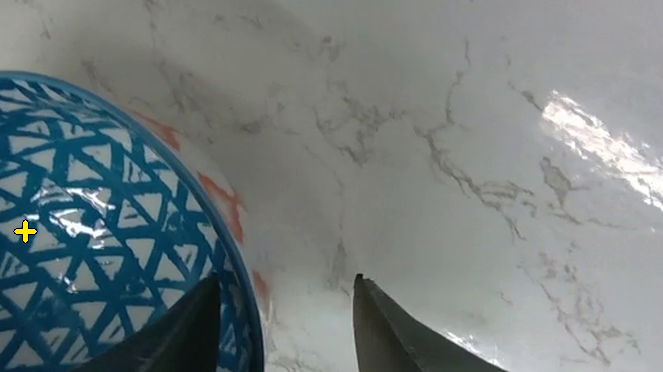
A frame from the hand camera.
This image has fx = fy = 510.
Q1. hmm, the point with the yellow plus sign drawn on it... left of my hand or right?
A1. Left.

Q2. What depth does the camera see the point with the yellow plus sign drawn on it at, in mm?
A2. Approximately 164mm.

